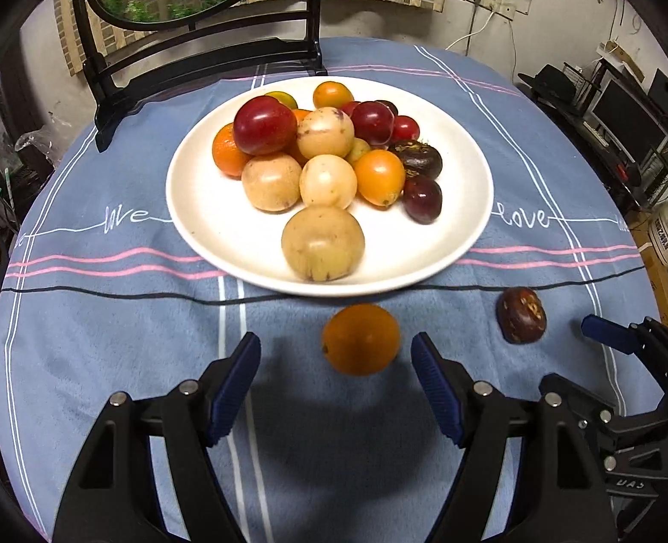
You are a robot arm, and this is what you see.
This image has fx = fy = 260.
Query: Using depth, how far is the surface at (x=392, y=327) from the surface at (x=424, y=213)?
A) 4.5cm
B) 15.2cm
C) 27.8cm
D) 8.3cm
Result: D)
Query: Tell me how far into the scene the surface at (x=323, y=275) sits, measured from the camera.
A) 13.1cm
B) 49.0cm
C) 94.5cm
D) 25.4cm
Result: A)
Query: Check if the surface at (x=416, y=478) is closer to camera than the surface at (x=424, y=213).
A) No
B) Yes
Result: B)
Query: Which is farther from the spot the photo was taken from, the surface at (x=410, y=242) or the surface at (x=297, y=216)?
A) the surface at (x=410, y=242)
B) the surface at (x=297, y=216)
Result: A)
